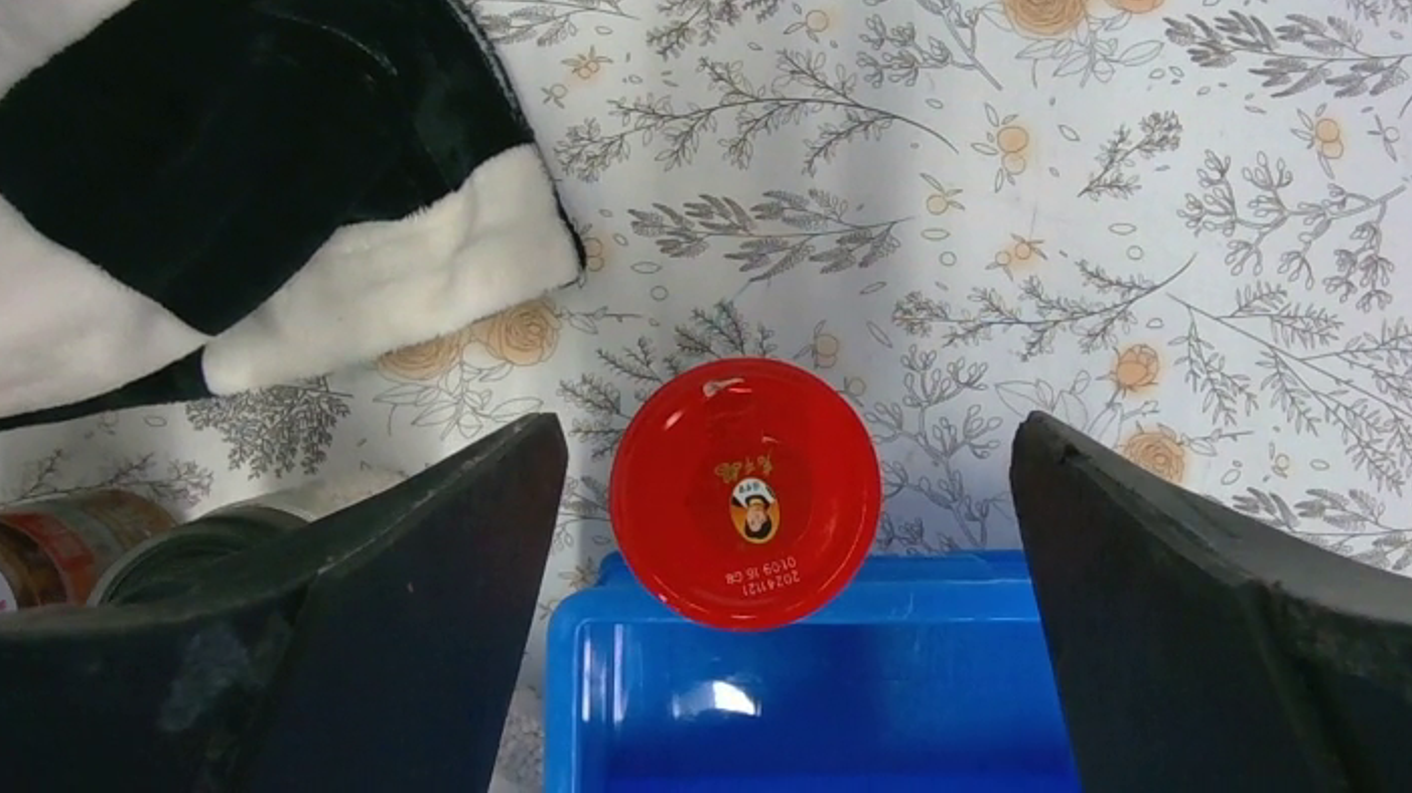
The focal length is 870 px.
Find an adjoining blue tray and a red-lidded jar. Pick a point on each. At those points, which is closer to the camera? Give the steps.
Adjoining blue tray: pixel (883, 697), depth ≈ 34.0 cm
Red-lidded jar: pixel (746, 469), depth ≈ 20.8 cm
Depths: 20.8 < 34.0
Closer to the camera: red-lidded jar
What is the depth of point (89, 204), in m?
0.26
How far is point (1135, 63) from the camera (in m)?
0.36
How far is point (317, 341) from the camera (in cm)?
32.1
